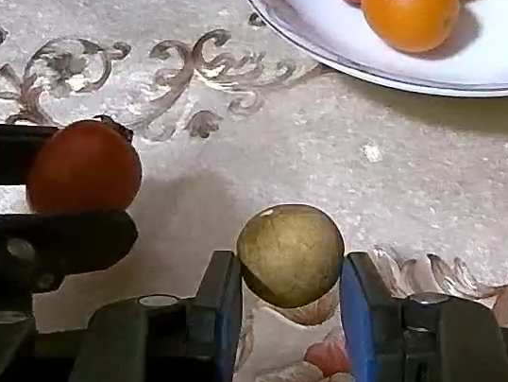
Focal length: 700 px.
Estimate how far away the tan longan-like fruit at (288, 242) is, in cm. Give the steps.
Actual size ≈ 2.0 cm
Opposite edges: (276, 206), (308, 303)
Size in the image = √((308 − 276)² + (303 − 206)²) = 102 px
Distance = focal length × actual size / size in the image = 700 × 2.0 / 102 = 13.7 cm
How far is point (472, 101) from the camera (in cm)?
24.3
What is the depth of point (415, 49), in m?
0.240
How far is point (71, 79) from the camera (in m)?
0.266
